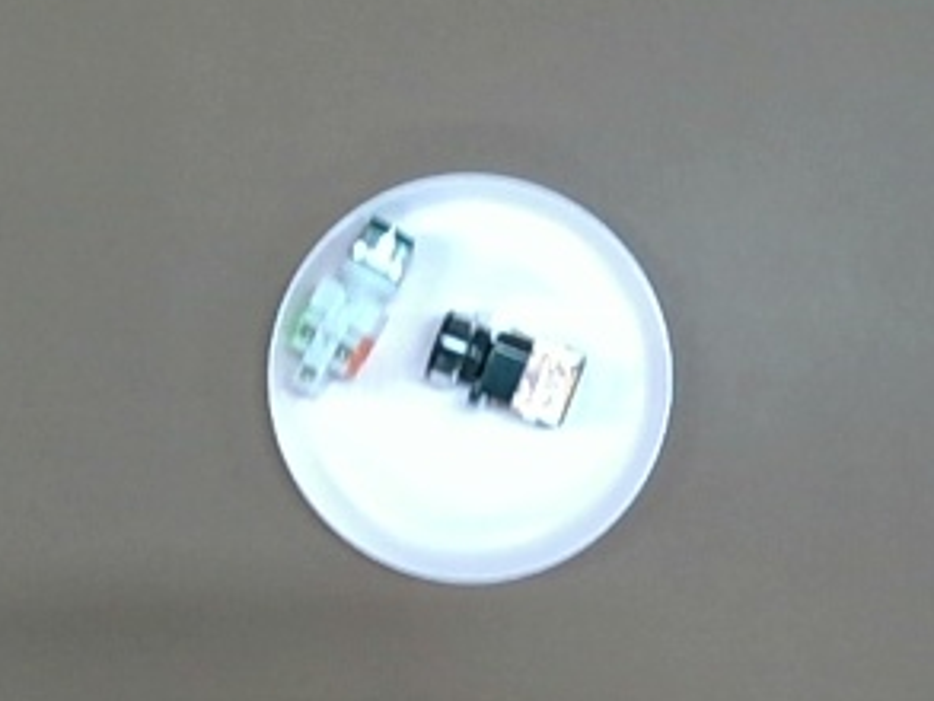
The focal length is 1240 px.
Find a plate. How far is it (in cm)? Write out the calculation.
Location: (438, 485)
Edges: (470, 173), (470, 581)
Size in the image = 581 - 173 = 408 px
Actual size ≈ 18.8 cm
Depth = focal length × actual size / size in the image = 1240 × 18.8 / 408 = 57.1 cm
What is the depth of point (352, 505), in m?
0.577
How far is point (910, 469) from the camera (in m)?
0.593
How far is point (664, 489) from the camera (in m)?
0.590
